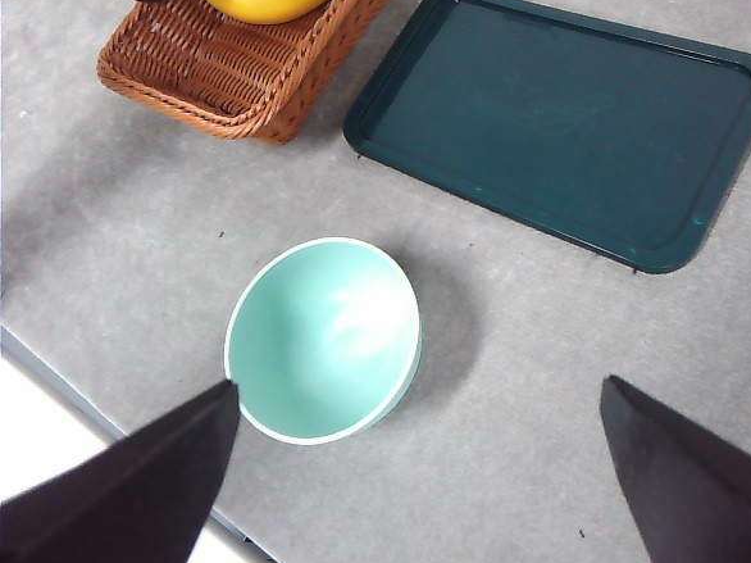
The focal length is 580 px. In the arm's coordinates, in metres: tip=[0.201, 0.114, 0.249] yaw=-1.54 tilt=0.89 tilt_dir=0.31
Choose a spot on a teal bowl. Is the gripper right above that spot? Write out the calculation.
Teal bowl: pixel (322, 337)
Where the gripper would land: (549, 494)
Gap right in the picture ≈ -0.141 m
Gap up in the picture ≈ 0.099 m
Picture right, in the arm's axes = (cos(yaw), sin(yaw)) = (cos(-1.54), sin(-1.54)) = (0.031, -1.000)
Picture up, in the arm's axes = (-sin(yaw), cos(yaw)) = (1.000, 0.031)
Move = gap right × picture right + gap up × picture up = -0.141 × (0.031, -1.000) + 0.099 × (1.000, 0.031) = (0.095, 0.144) m
Target = tip + move = (0.201, 0.114) + (0.095, 0.144) = (0.296, 0.258) m
Distance to move = √(0.095² + 0.144²) = 0.173 m
Lined up (within 0.02 m)? 0.173 ≥ 0.02, so no
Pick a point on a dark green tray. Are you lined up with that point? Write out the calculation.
Dark green tray: pixel (564, 123)
Where the gripper would land: (549, 494)
Gap right in the picture ≈ 0.033 m
Gap up in the picture ≈ 0.234 m
Picture right, in the arm's axes = (cos(yaw), sin(yaw)) = (cos(-1.54), sin(-1.54)) = (0.031, -1.000)
Picture up, in the arm's axes = (-sin(yaw), cos(yaw)) = (1.000, 0.031)
Move = gap right × picture right + gap up × picture up = 0.033 × (0.031, -1.000) + 0.234 × (1.000, 0.031) = (0.235, -0.026) m
Target = tip + move = (0.201, 0.114) + (0.235, -0.026) = (0.436, 0.088) m
Distance to move = √(0.235² + (-0.026)²) = 0.236 m
Lined up (within 0.02 m)? 0.236 ≥ 0.02, so no
